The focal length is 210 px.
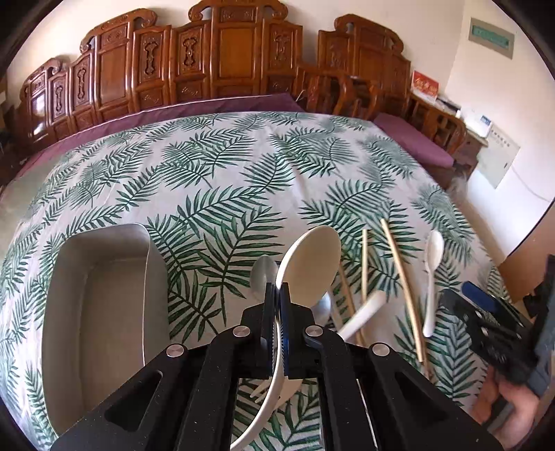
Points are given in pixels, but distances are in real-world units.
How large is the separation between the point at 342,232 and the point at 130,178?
0.338 meters

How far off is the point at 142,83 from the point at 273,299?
1.275m

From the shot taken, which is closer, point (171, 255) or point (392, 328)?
point (392, 328)

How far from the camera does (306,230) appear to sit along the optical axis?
25.0 cm

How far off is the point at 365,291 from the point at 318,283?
86 mm

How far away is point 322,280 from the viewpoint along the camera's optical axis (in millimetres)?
151

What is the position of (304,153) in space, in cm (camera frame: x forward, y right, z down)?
(36.7, 5.0, -15.0)

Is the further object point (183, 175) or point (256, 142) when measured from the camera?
point (256, 142)

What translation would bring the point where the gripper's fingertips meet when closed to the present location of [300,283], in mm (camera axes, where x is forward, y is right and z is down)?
(6, 15, -4)

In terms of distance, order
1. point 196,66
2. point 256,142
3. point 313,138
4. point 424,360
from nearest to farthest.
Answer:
point 424,360 < point 256,142 < point 313,138 < point 196,66

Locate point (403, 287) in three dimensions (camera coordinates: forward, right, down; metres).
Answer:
(0.212, 0.147, 0.060)

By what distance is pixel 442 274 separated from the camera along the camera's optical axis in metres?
0.227

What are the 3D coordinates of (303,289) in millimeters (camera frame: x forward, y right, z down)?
(139, 18, 36)

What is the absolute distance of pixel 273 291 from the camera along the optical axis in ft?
0.366

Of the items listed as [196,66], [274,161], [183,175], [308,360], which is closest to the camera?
[308,360]

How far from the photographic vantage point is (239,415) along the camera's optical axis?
4.87 inches

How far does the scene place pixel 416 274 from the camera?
224 millimetres

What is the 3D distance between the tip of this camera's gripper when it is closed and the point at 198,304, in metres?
0.093

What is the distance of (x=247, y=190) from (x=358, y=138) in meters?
0.342

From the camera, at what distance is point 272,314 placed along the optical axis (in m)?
0.092

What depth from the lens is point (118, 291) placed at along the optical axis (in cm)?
17.0

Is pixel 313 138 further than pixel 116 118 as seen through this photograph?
No

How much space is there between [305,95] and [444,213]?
2.789 ft

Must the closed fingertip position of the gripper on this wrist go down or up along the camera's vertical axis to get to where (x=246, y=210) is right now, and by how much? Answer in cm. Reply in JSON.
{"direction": "up", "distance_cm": 6.7}

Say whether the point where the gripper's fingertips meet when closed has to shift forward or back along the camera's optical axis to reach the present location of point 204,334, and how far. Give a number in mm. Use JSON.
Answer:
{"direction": "forward", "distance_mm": 34}

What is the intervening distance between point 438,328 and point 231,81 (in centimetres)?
122.7

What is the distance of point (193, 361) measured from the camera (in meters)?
0.067
